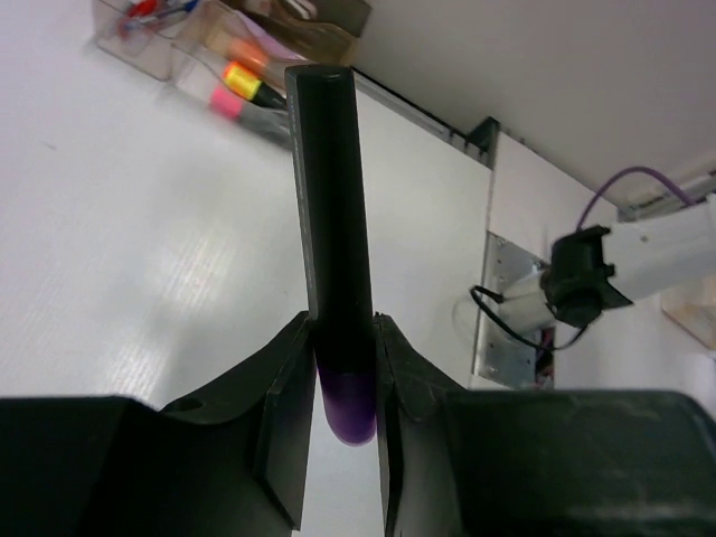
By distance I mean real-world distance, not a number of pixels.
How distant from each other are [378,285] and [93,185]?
0.297 meters

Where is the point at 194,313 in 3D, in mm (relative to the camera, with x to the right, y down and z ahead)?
(-152, 41, 394)

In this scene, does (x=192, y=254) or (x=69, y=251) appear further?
(x=192, y=254)

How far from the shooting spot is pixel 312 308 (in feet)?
0.386

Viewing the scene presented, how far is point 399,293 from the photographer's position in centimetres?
50.6

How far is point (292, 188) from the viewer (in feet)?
1.605

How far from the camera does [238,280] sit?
1.393 feet

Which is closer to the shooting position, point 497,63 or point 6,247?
point 6,247

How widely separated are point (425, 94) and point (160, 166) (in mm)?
423

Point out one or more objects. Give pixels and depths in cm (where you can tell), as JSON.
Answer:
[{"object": "black barrel", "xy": [332, 190], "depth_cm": 10.2}, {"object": "purple cap", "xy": [347, 401], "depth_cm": 12.6}, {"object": "brown box", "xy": [319, 13]}]

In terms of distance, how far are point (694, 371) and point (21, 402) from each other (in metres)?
0.910

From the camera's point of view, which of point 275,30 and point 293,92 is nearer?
point 293,92

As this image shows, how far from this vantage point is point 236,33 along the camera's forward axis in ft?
1.689

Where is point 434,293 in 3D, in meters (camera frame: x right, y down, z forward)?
(0.087, 0.030, 0.530)

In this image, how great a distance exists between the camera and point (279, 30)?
54.3cm

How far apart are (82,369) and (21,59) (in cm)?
29.6

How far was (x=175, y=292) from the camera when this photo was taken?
393 mm

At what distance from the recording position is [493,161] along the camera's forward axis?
0.669 metres
